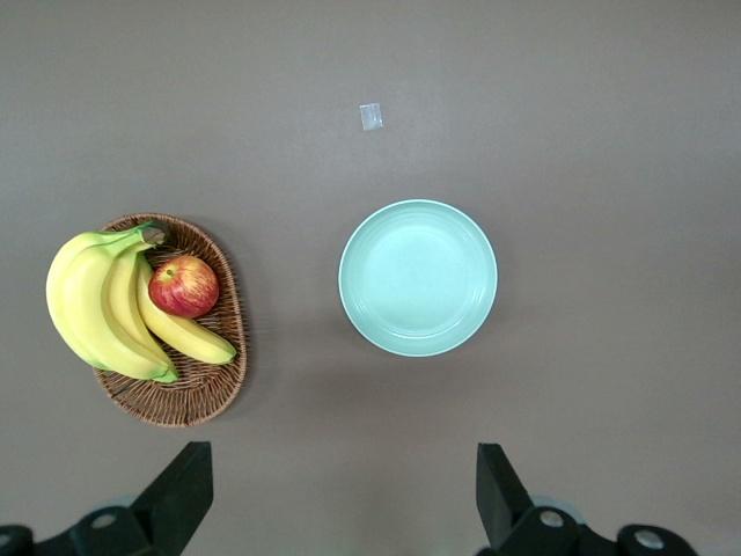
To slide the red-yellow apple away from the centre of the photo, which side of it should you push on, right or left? right
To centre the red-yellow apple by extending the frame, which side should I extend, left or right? left
